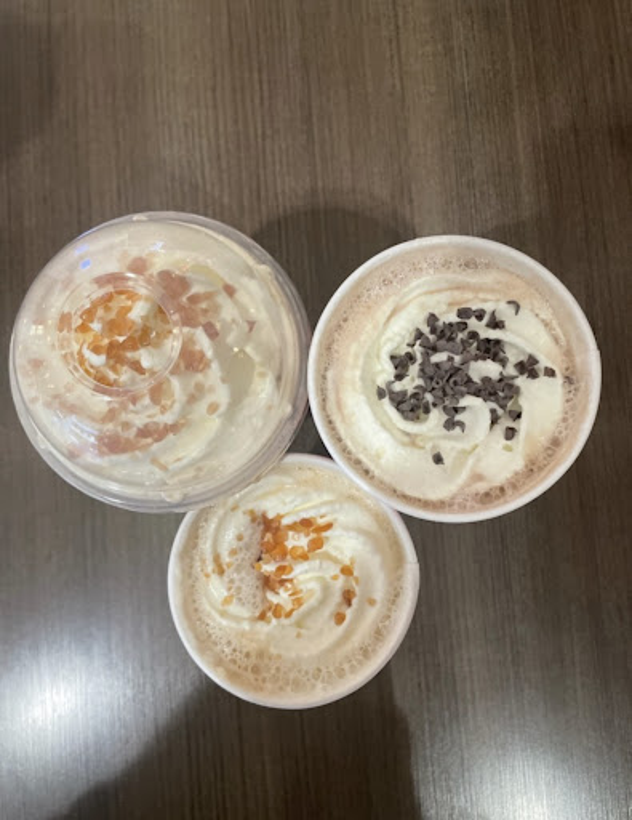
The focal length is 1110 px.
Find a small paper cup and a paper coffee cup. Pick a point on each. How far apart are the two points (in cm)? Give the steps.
Small paper cup: at (298, 700), depth ≈ 37.4 cm
Paper coffee cup: at (356, 297), depth ≈ 35.8 cm
Offset in the image plane ≈ 13.5 cm
Depth offset = 37.4 − 35.8 = 1.6 cm
Distance = √(offset in the image plane² + depth offset²) = √(13.5² + 1.6²) = 13.6 cm
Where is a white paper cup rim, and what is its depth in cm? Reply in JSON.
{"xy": [471, 247], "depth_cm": 35.0}
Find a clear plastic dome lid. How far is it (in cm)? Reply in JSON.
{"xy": [159, 361], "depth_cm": 33.6}
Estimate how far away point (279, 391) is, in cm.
35.6
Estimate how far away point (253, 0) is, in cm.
40.3
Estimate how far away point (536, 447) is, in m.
0.35
